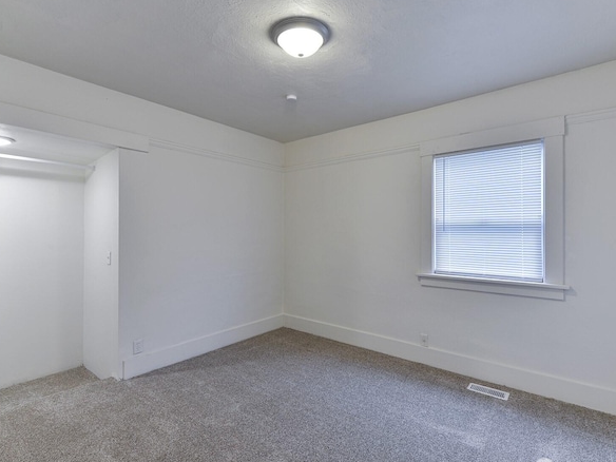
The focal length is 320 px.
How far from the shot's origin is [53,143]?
2692 millimetres

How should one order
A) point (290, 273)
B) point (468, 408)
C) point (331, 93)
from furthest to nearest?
point (290, 273) → point (331, 93) → point (468, 408)

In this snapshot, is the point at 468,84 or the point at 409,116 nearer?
the point at 468,84

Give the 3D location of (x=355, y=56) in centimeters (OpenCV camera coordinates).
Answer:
(34, -124, 229)

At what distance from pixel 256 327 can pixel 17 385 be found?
7.69ft

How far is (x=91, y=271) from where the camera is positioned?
329 cm

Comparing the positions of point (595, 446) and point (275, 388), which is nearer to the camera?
point (595, 446)

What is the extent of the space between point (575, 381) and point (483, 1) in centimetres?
276

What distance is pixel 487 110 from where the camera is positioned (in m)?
2.90

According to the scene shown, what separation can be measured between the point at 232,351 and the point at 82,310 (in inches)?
66.0

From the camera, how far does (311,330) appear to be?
4172 mm

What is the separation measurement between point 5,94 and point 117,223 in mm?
1171

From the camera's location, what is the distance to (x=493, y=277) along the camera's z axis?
2.89 meters

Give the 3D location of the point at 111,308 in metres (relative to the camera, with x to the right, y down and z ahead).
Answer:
(-1.81, 0.71, 2.91)

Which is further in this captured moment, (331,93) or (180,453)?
(331,93)

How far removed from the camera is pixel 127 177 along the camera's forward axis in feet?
9.58

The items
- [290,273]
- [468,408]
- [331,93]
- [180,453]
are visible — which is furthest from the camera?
[290,273]

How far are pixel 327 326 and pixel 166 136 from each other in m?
2.84

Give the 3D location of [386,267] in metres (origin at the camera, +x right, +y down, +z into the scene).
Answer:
(0.87, 0.40, 3.54)

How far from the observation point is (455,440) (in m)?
2.04

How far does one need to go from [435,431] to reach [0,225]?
4004mm

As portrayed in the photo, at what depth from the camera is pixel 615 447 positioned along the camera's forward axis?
6.47 ft

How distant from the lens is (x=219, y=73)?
8.30 feet
